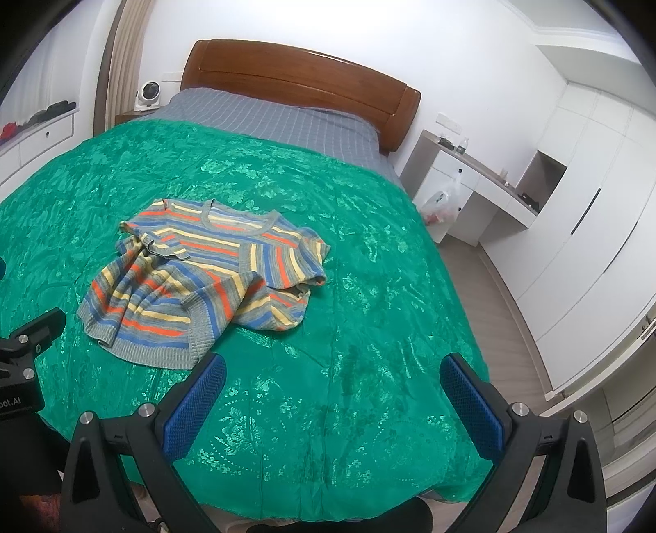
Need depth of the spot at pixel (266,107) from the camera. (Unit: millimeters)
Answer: 1288 millimeters.
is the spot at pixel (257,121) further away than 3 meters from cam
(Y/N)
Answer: N.
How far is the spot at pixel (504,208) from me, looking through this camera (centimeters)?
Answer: 164.7 centimeters.
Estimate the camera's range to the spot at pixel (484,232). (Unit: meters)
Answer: 2.361 meters.
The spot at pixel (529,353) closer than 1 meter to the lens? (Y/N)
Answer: N.
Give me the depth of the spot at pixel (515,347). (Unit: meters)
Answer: 1.494 meters.
